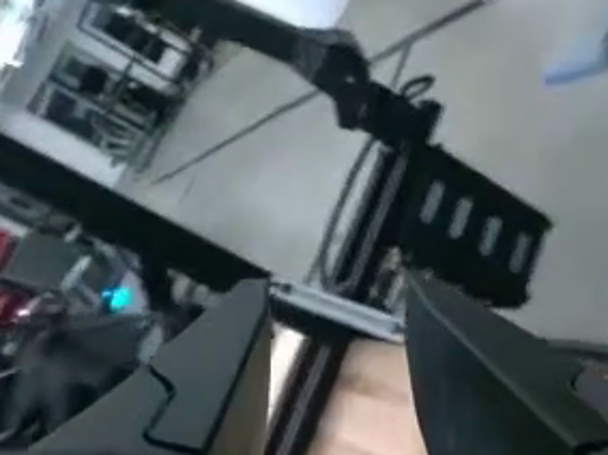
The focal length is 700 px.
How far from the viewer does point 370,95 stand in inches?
30.34

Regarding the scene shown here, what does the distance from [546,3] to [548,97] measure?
0.493 meters

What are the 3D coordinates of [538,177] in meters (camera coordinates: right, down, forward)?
(0.664, -0.147, 2.003)

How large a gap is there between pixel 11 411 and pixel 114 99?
17.236 ft

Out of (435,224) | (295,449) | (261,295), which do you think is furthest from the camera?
(435,224)

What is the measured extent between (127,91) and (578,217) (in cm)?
439.7

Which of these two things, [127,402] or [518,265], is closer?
[127,402]

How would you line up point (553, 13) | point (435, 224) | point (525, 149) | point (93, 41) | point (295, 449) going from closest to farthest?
point (295, 449)
point (435, 224)
point (525, 149)
point (553, 13)
point (93, 41)

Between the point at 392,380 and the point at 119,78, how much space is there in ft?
17.105

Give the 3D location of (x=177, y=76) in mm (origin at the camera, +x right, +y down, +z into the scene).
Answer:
(-1060, -1266, 5703)

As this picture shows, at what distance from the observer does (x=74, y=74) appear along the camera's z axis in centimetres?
527.3

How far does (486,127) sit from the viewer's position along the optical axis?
2381mm

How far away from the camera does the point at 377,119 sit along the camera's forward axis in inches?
30.73

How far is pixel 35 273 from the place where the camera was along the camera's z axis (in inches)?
139.84

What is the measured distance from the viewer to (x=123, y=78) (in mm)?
5448

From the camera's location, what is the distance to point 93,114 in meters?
5.379

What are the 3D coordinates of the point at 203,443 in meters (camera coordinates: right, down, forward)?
(-0.009, 0.018, 0.060)

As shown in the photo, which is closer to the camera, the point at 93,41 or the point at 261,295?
the point at 261,295

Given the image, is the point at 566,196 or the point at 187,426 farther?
the point at 566,196

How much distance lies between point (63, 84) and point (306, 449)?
5089mm

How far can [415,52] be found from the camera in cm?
322.7

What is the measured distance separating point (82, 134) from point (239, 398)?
18.447ft

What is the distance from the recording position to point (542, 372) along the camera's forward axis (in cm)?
7.6
